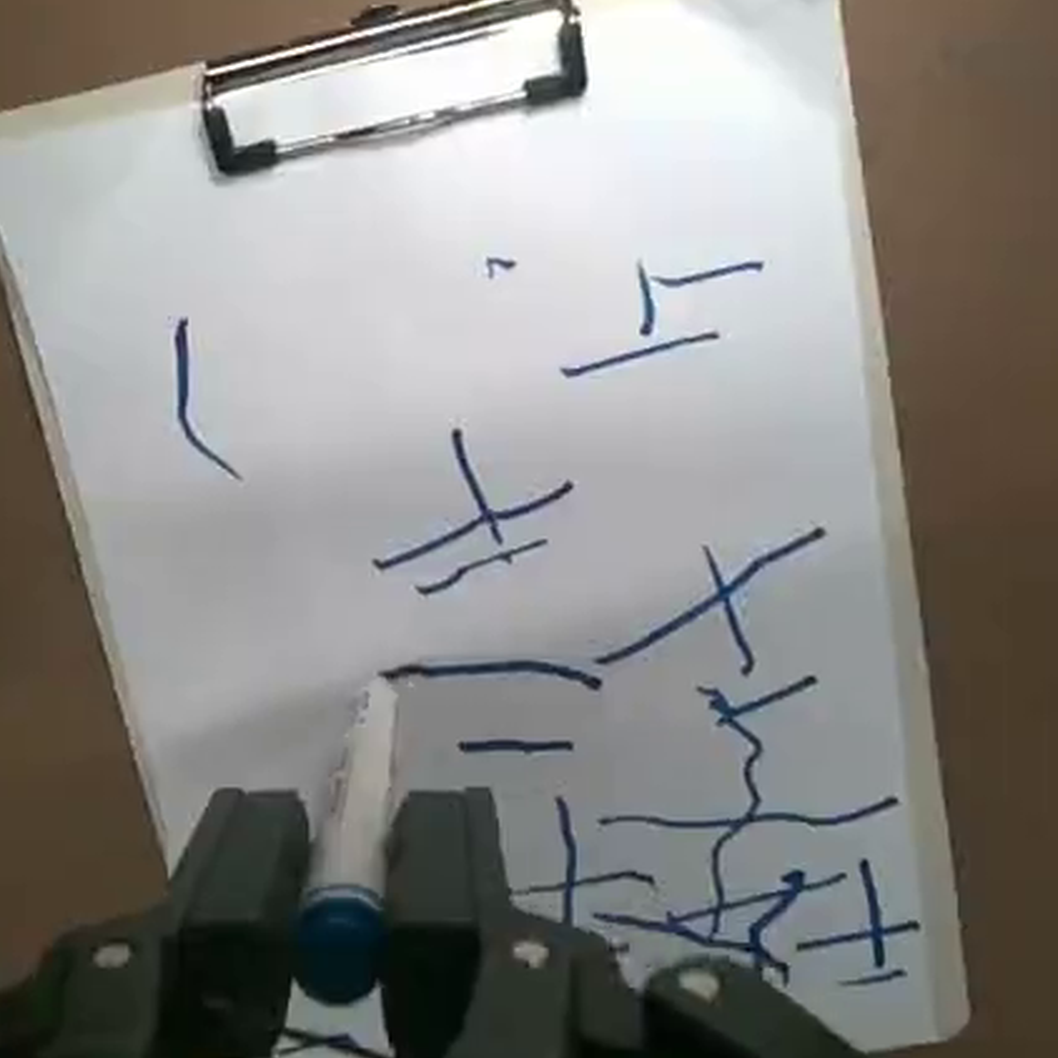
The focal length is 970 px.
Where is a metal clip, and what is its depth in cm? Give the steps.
Pixel: (392, 73)
Opposite edges: (200, 117), (582, 31)
Size in pixels = sqrt((582 - 200)**2 + (117 - 31)**2) = 392 px
Actual size ~ 9.6 cm
Distance from the camera = focal length * actual size / size in pixels = 970 * 9.6 / 392 = 23.8 cm
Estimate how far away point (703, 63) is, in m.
0.24
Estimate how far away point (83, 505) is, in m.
0.27
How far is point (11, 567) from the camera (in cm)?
27.3
